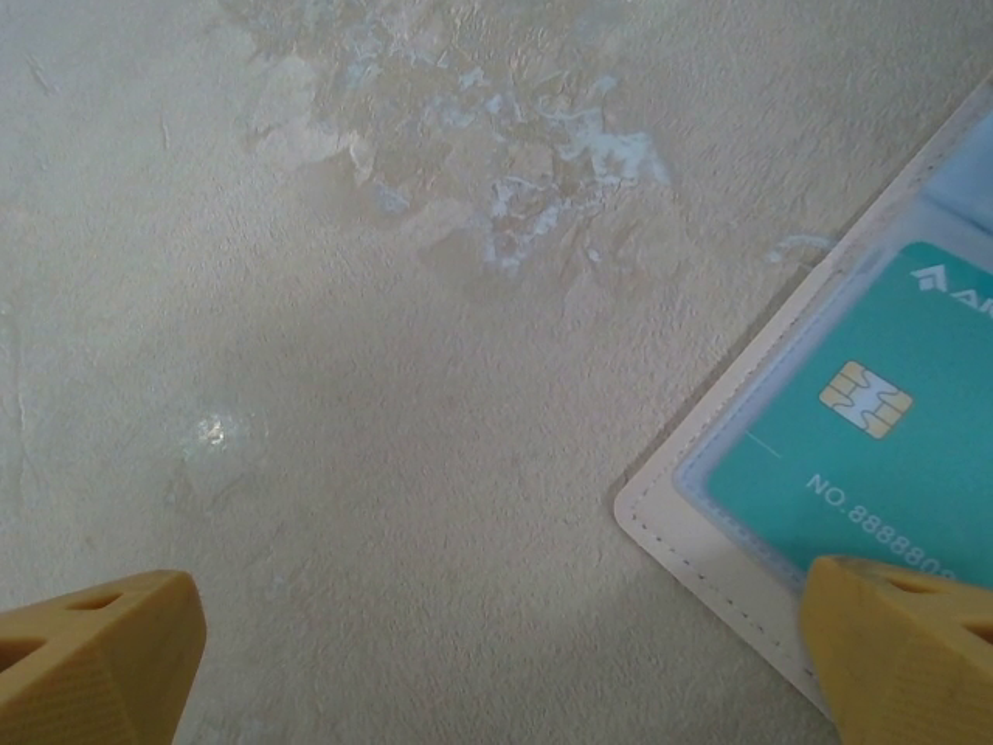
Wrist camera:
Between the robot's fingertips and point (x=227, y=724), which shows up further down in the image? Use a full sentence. In the image, point (x=227, y=724) appears further down.
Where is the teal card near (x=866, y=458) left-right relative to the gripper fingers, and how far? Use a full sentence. The TCP must translate sideways to align with the teal card near (x=866, y=458), by 5.9 cm to the right.
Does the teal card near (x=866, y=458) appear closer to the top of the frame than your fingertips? Yes.
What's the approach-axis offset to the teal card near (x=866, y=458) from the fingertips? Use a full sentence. The fingertips would draw level with the teal card near (x=866, y=458) after a forward move of 1.1 cm.
